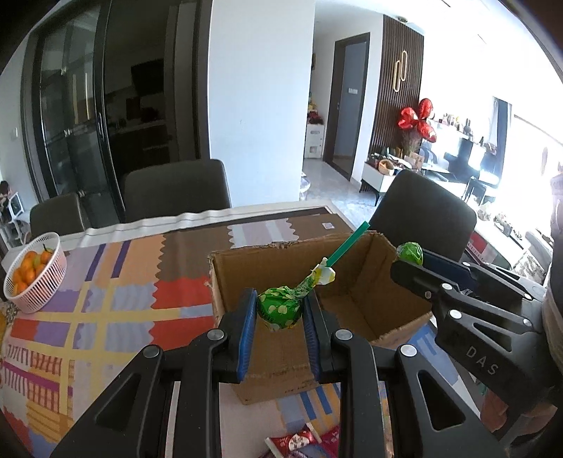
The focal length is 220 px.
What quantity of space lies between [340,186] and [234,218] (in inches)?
93.50

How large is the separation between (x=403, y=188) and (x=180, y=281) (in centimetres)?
78.1

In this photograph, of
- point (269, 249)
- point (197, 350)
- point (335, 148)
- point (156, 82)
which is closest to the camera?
point (197, 350)

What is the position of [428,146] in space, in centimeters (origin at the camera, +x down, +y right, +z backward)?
(-144.7, 231.6, -254.1)

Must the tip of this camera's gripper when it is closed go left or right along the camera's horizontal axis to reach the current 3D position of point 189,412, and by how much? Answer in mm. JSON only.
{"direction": "left", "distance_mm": 24}

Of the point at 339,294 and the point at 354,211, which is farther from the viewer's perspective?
the point at 354,211

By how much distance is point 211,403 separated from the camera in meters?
0.047

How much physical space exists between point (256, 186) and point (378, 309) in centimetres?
124.5

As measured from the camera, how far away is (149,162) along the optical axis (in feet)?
9.018

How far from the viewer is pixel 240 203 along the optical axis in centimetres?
145.9

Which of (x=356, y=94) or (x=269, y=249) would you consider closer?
(x=269, y=249)

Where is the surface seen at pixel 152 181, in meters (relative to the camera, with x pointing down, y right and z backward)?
(-0.195, -0.421, -0.616)

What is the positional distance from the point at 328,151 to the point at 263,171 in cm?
246.7

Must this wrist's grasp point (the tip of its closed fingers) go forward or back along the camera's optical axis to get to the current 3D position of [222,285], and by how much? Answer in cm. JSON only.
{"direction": "forward", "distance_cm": 14.0}

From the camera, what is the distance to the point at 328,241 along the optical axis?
0.275 m

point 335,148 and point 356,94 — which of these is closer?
point 356,94

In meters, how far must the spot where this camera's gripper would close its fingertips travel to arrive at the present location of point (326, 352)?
0.059

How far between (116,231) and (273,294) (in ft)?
2.019

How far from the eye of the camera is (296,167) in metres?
1.408

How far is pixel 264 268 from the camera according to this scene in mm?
272

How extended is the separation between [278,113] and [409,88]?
6.420ft

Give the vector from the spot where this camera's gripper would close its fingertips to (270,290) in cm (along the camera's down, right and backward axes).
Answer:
(-0.6, -0.4, 1.3)

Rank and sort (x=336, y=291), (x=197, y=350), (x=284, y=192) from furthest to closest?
(x=284, y=192)
(x=336, y=291)
(x=197, y=350)

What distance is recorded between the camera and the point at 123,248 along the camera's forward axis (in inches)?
17.76

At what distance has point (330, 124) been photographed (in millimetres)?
3098

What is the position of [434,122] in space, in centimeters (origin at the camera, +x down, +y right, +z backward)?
(-157.4, 208.3, -201.5)

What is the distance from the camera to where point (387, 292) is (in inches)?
11.09
